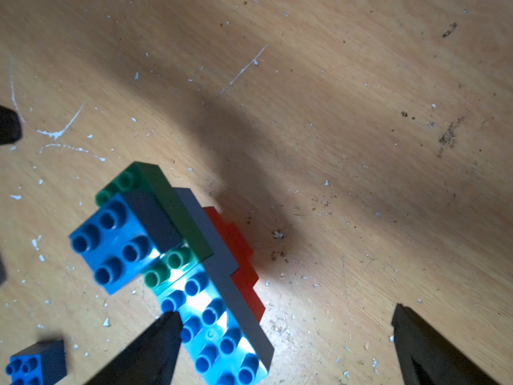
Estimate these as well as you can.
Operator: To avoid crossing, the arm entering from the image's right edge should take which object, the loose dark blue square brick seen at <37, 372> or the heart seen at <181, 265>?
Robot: the heart
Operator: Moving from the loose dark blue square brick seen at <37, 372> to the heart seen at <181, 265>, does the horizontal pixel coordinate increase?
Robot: yes
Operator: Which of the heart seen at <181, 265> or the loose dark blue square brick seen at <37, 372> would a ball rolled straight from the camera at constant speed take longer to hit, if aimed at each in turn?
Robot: the loose dark blue square brick
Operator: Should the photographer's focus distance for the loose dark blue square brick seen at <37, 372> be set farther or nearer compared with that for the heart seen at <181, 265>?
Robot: farther
